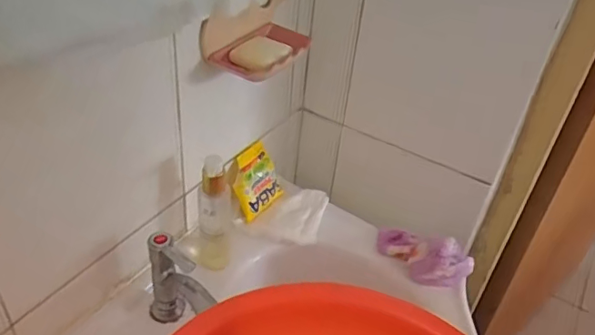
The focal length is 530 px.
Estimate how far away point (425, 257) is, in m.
0.710
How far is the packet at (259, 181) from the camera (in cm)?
78.3
